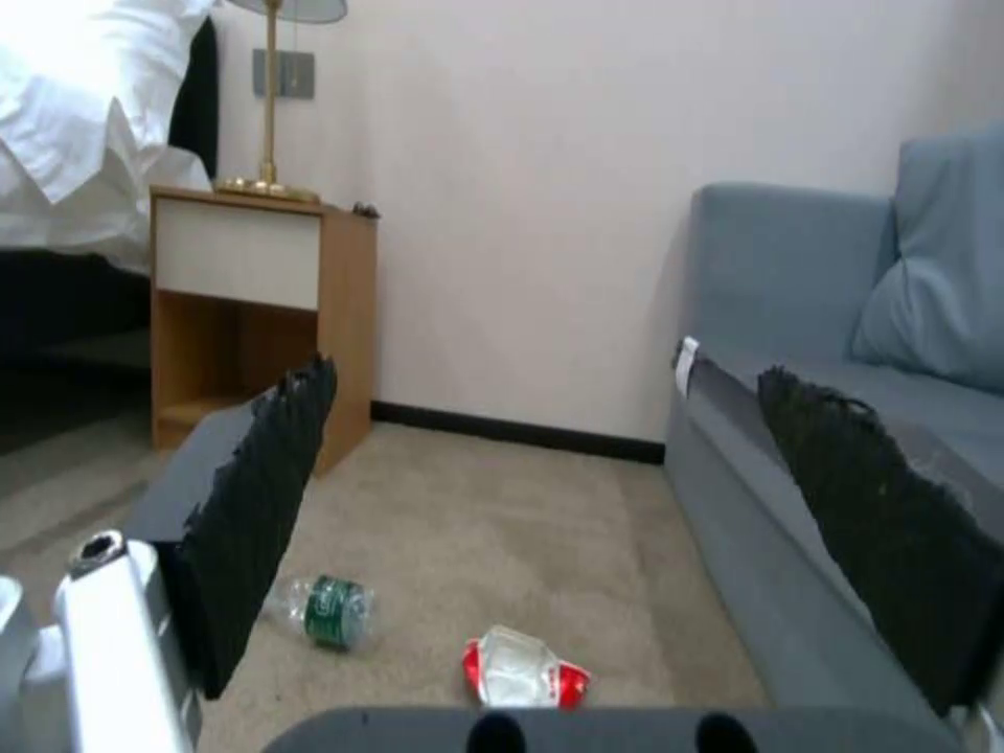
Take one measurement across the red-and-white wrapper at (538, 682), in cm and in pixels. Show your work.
True span ≈ 15.2 cm
Opposite edges: (465, 656), (582, 698)
Span in the image = sqrt((582 - 465)^2 + (698 - 656)^2) = 124 px
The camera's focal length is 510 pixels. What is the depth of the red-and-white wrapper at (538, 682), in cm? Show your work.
Depth = focal length * true span / span in the image = 510 * 15.2 / 124 = 62.5 cm
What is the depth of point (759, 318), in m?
1.21
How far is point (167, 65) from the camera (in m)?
1.28
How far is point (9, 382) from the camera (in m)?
1.47
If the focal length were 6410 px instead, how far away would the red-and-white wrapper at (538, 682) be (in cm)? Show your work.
Depth = focal length * true span / span in the image = 6410 * 15.2 / 124 = 785.7 cm
